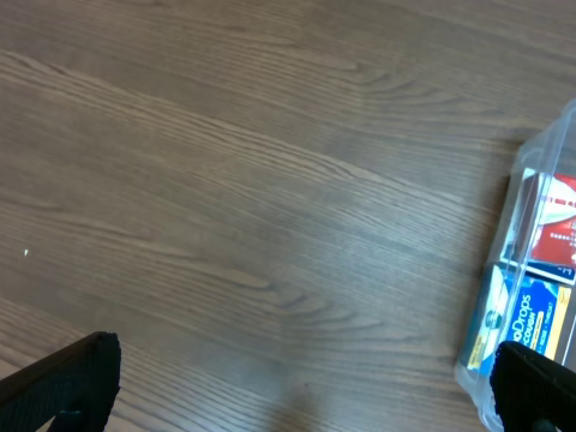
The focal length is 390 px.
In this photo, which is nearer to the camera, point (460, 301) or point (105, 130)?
point (460, 301)

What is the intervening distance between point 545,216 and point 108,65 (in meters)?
0.526

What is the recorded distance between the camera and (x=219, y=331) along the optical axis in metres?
0.446

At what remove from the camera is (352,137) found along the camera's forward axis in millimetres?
463

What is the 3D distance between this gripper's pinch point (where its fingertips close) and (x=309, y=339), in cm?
36.0

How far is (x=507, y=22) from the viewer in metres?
0.466

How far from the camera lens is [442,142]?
455 millimetres

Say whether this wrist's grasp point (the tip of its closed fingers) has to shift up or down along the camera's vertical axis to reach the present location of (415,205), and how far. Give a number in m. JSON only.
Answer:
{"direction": "up", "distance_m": 0.046}

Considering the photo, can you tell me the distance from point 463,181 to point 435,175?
0.034 metres

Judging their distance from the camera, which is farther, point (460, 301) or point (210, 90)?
point (210, 90)

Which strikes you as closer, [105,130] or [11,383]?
[11,383]

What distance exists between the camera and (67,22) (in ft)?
1.663

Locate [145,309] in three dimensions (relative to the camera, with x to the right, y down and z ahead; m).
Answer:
(-0.163, 0.107, 0.455)

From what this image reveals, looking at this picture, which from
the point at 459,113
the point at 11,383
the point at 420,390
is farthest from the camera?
the point at 459,113

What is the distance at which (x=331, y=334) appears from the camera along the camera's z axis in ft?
1.436

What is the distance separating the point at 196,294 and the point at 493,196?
1.193ft

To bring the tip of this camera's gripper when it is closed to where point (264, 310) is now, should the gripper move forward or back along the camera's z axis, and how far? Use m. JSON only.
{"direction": "forward", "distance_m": 0.351}

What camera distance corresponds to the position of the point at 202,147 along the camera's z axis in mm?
474

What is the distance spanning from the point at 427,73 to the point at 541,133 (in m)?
0.148

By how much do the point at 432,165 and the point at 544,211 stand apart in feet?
0.429

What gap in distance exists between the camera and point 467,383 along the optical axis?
0.398 metres

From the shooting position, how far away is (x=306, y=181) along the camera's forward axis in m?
0.460

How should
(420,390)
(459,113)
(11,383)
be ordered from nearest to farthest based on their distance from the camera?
(11,383)
(420,390)
(459,113)

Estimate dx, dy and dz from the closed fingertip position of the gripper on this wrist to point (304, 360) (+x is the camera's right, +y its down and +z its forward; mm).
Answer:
(15, 128, 341)

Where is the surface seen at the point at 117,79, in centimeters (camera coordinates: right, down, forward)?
(-21.2, -16.9, 49.2)

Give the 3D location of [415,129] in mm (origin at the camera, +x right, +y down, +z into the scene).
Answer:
(153, -104, 459)

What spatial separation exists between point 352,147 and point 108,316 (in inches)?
13.60
